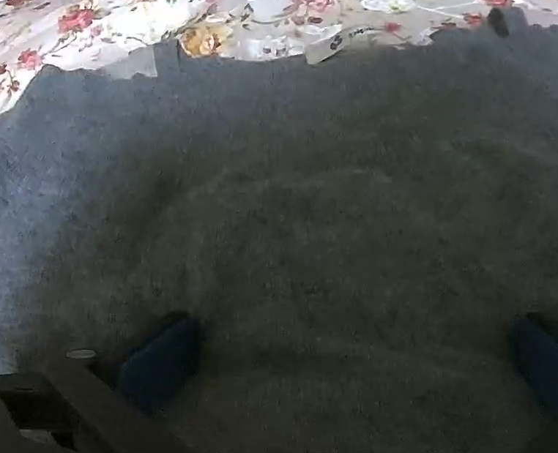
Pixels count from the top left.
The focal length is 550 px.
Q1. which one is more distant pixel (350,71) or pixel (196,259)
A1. Pixel (350,71) is deeper.

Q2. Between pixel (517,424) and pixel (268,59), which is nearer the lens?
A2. That's pixel (517,424).

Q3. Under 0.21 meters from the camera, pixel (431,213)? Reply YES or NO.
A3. YES

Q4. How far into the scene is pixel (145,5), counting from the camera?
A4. I'd estimate 0.279 meters.

